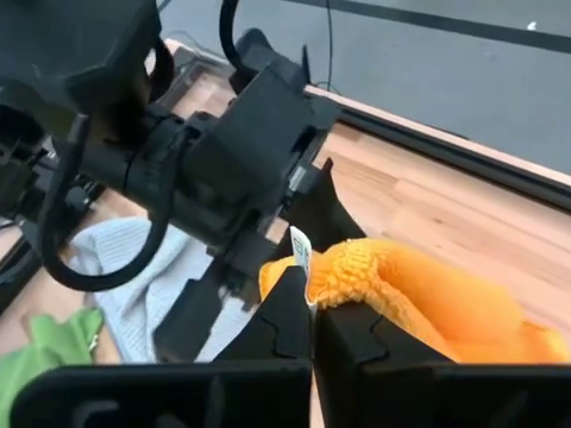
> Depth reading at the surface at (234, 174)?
185 mm.
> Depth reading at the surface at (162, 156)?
197 mm.
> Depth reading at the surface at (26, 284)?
628 mm.
